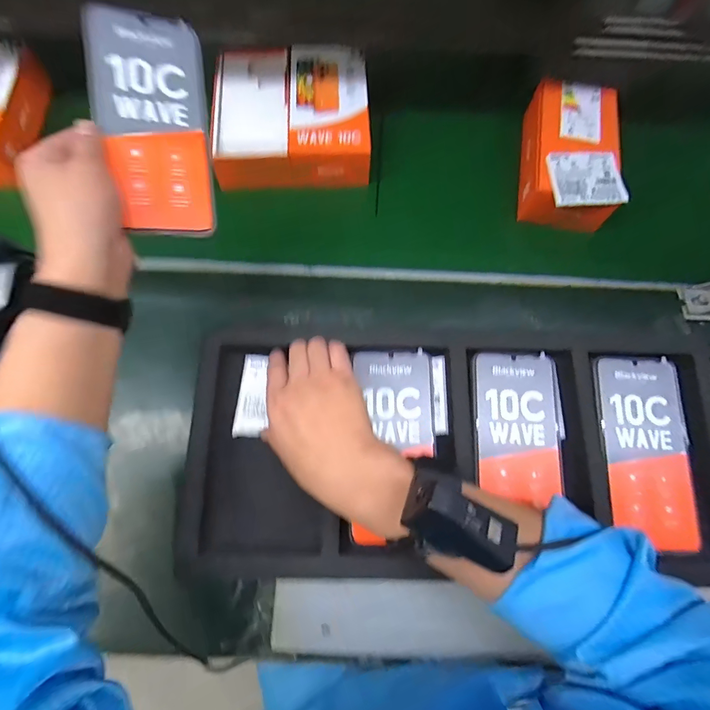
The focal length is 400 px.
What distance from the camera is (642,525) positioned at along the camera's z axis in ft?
1.136

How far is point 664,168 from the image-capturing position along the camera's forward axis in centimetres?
84.5

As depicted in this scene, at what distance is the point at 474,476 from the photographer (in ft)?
1.157

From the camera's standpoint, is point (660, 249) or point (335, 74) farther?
point (660, 249)

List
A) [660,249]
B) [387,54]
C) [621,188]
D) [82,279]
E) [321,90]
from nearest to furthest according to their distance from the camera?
[82,279] < [621,188] < [321,90] < [387,54] < [660,249]

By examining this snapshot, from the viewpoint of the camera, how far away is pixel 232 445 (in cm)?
36.5

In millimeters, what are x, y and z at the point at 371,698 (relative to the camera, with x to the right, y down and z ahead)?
(13, 270, 312)

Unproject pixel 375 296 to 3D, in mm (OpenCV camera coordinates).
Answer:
(24, -69, 468)

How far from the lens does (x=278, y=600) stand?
37.0 centimetres

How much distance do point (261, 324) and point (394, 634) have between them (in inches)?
13.14

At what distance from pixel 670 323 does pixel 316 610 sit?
0.494 meters

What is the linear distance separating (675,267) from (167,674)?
1.140m

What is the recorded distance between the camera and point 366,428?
291 millimetres

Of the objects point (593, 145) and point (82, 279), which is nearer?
point (82, 279)

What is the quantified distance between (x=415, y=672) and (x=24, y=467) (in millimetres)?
327

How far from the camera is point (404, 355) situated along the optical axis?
1.259 ft

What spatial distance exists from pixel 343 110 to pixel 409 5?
0.828 feet

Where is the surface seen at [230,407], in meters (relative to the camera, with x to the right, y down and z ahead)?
(-0.118, 0.049, 0.374)

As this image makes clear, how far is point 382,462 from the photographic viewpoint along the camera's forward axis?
0.280 metres

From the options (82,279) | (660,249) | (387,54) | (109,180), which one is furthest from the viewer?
(660,249)

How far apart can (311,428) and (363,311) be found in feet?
0.667

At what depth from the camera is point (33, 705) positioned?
0.177 meters

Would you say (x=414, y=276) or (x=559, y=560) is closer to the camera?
(x=559, y=560)
